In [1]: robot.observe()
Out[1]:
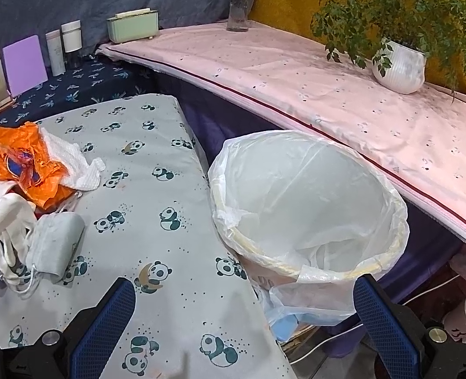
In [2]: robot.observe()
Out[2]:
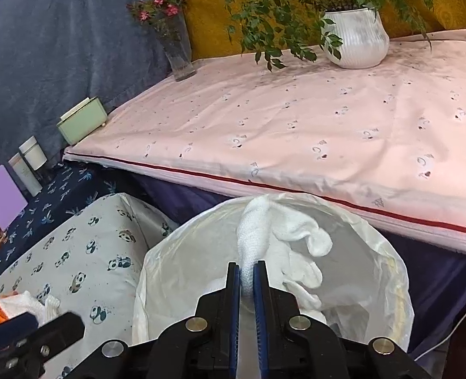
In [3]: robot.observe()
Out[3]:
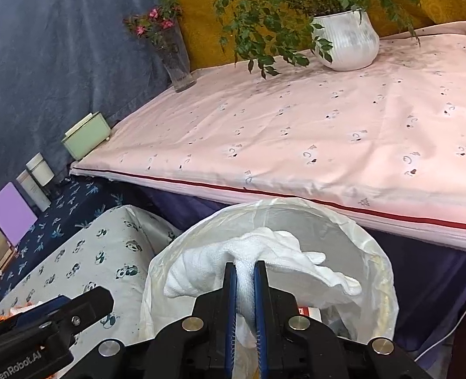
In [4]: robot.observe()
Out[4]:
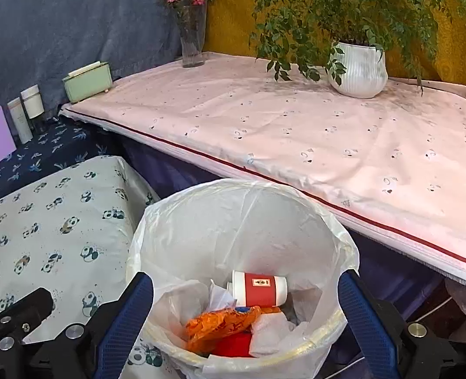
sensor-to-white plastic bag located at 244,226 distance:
403 millimeters
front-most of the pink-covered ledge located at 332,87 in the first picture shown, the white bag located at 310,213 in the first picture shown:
The white bag
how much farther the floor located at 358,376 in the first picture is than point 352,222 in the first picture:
322 millimeters
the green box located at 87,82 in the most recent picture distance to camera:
859 millimeters
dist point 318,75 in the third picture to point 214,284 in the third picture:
568 millimeters
